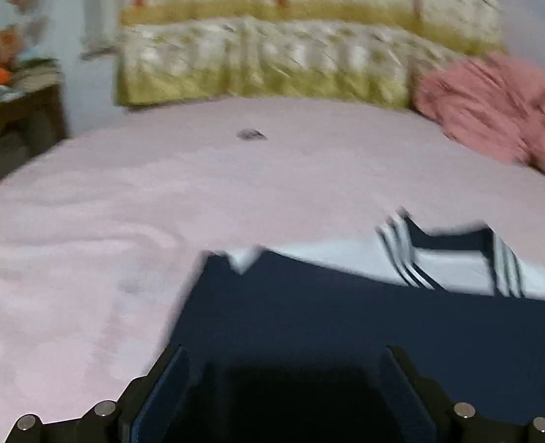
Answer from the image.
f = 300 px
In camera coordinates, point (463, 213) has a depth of 35.5cm.
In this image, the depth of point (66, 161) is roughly 55.8cm.
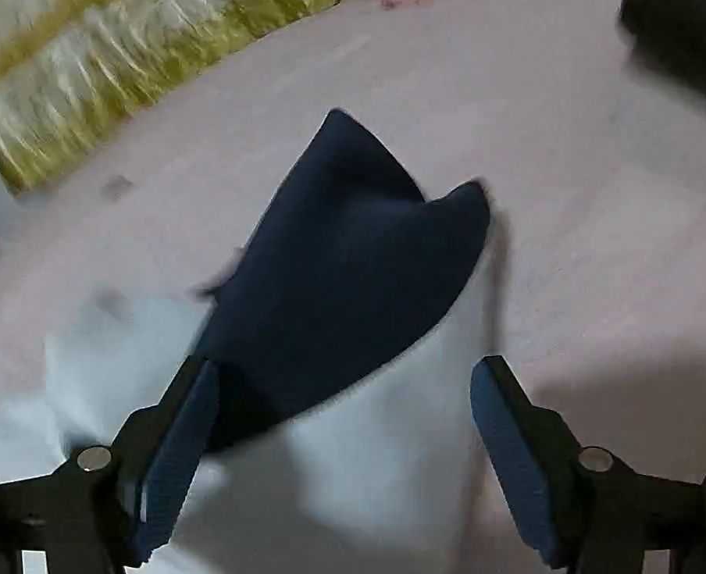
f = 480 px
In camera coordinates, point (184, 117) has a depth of 84.0cm.
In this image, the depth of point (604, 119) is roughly 28.3cm.
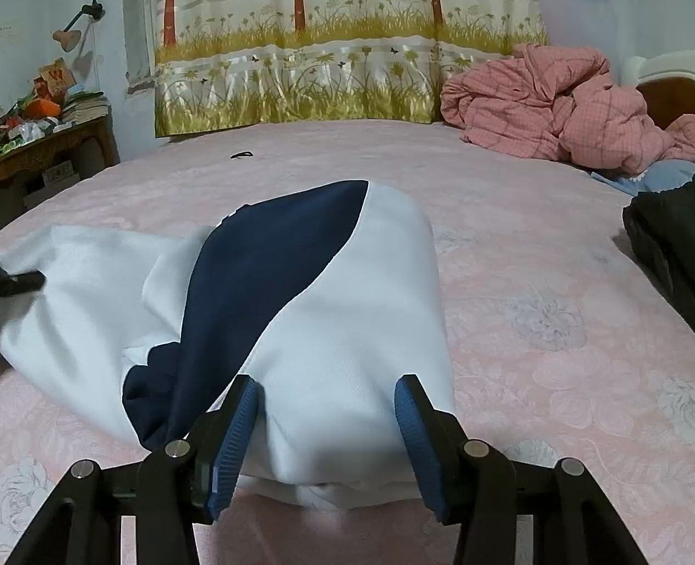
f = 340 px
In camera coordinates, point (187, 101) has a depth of 106.3cm.
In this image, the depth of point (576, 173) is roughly 61.7cm.
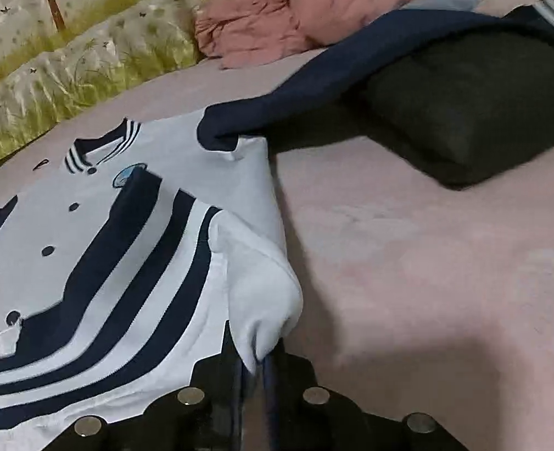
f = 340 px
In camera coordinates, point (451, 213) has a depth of 21.8cm.
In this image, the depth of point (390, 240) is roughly 21.5cm.
